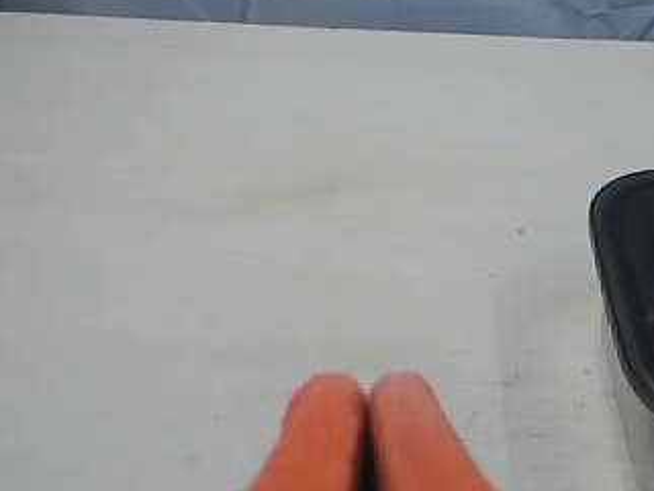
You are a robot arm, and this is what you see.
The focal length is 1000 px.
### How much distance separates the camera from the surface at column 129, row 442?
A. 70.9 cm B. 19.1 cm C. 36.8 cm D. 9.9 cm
C

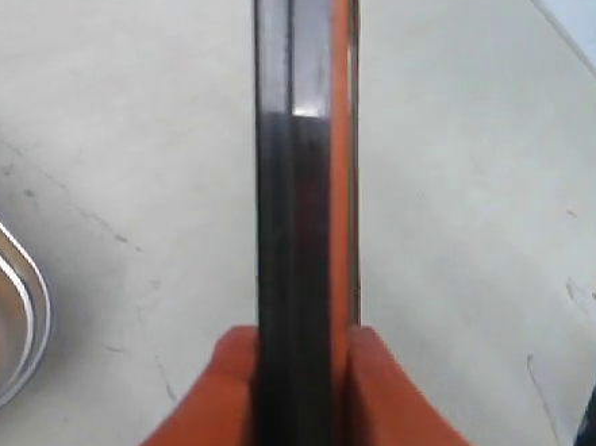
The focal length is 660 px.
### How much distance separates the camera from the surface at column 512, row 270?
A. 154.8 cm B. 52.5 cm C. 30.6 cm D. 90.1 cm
B

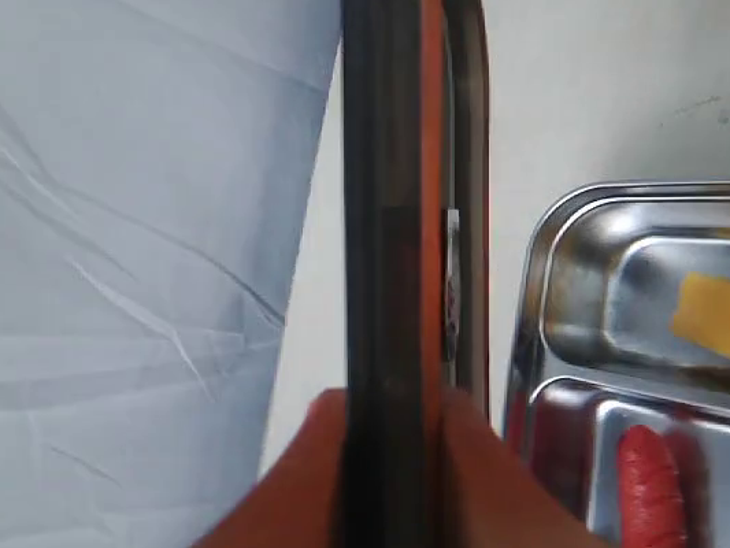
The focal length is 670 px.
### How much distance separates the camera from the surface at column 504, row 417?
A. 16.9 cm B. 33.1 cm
B

